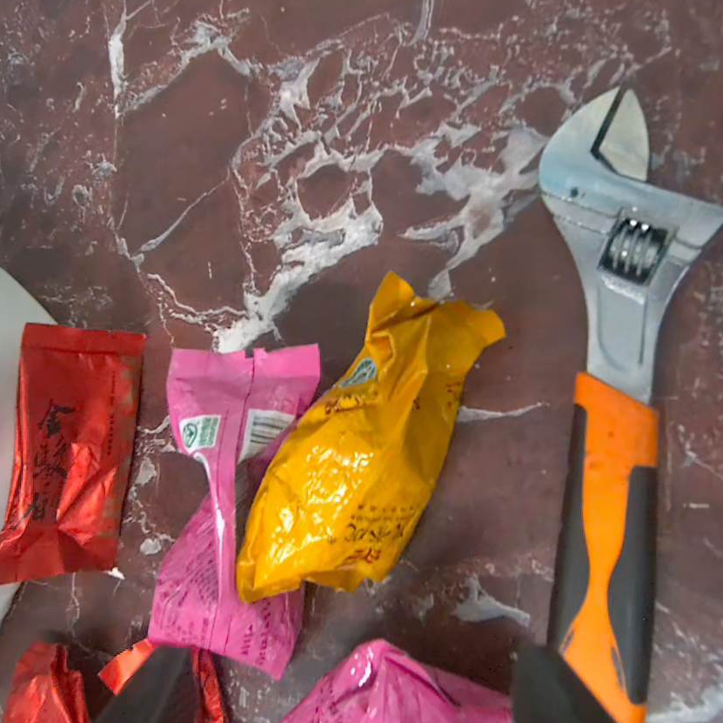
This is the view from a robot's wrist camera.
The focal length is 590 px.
Operator: Without touching the camera, which way should the red packet near 82,368 be moved sideways so that it's centred horizontally in the frame?
(a) left
(b) right
Robot: b
Operator: In this wrist-camera shot, is the yellow packet near 360,459 to the right or the left of the red packet near 82,368?
(a) right
(b) left
Robot: a
Operator: Is the yellow packet near 360,459 too wide to fit between gripper fingers opened all the way to 2.3 centimetres?
(a) Yes
(b) No
Robot: a
Operator: Is the red packet near 82,368 wider than what fits between fingers that open to 10 centimetres?
(a) Yes
(b) No
Robot: b
Operator: To end up at the yellow packet near 360,459, does the red packet near 82,368 have to move farther from the camera or closer to it?
(a) farther
(b) closer
Robot: b
